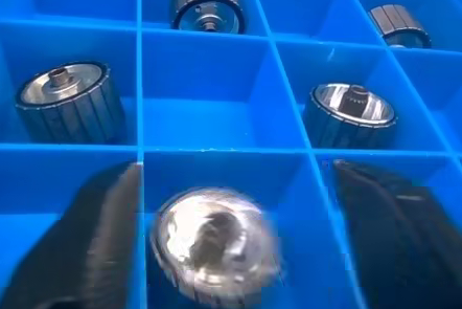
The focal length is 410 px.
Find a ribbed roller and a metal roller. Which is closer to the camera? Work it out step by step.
Ribbed roller: at (205, 4), depth ≈ 17.5 cm
Metal roller: at (70, 104), depth ≈ 12.7 cm
Comparison: 12.7 < 17.5
Answer: metal roller
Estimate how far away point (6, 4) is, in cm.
15.0
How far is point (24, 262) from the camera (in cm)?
6.4
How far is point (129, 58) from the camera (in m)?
0.15
